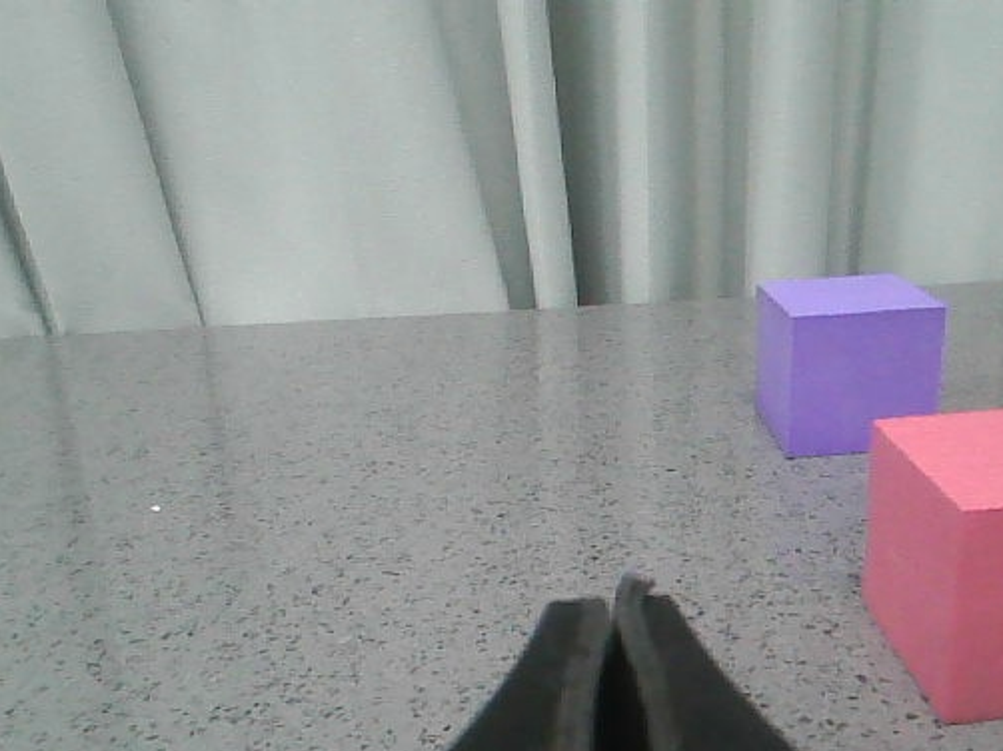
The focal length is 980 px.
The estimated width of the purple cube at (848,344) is 7.7 cm.
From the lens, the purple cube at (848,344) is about 38.0 cm away.
